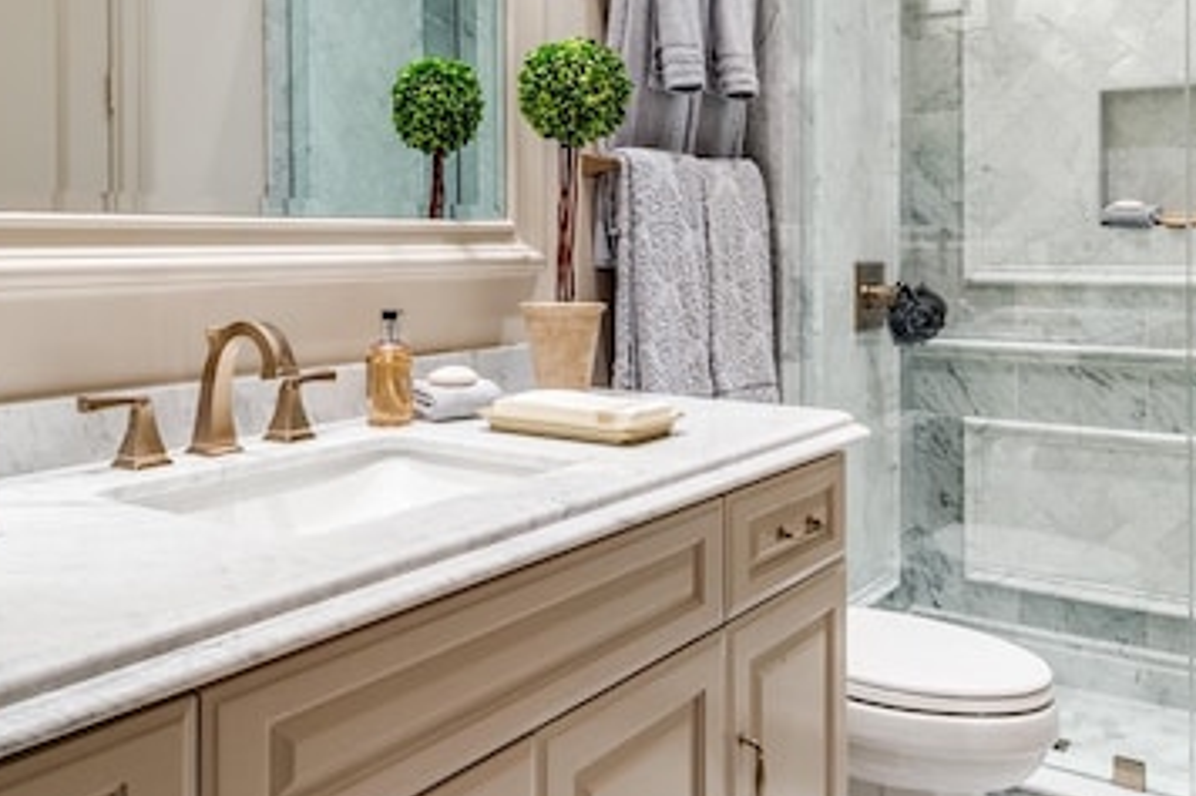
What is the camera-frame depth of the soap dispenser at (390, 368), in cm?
152.3
